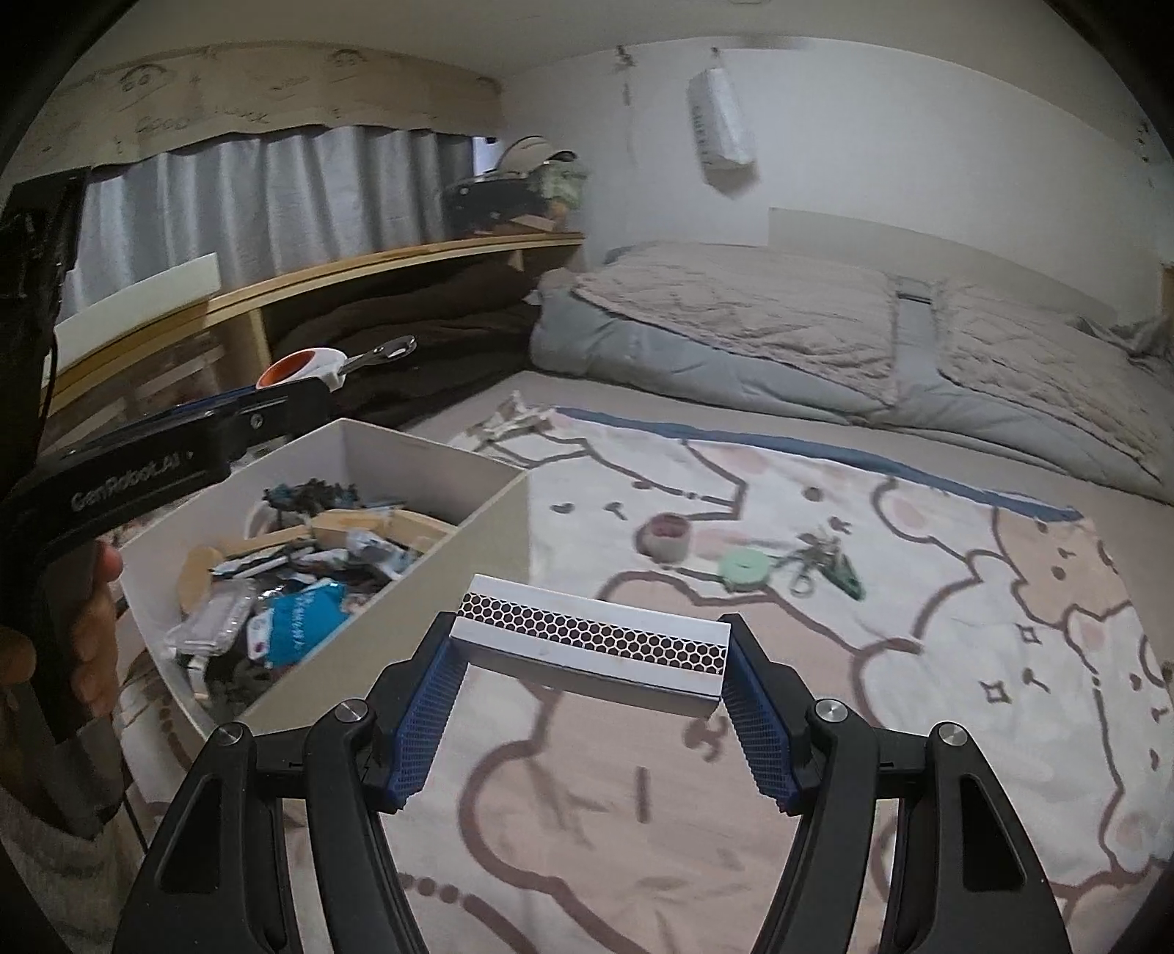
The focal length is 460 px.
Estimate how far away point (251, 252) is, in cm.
64.3
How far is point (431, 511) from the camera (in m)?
0.445
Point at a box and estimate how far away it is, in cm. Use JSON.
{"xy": [412, 624], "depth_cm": 26.7}
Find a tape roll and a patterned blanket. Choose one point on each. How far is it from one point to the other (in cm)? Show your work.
Tape roll: at (666, 536), depth ≈ 42.7 cm
Patterned blanket: at (918, 661), depth ≈ 28.0 cm
Offset across the image ≈ 21.5 cm
Depth offset = 42.7 - 28.0 = 14.7 cm
Total distance = sqrt(offset across the image^2 + depth offset^2) = sqrt(21.5^2 + 14.7^2) = 26.0 cm
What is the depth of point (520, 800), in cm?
22.9
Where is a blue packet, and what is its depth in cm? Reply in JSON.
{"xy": [298, 624], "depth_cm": 23.1}
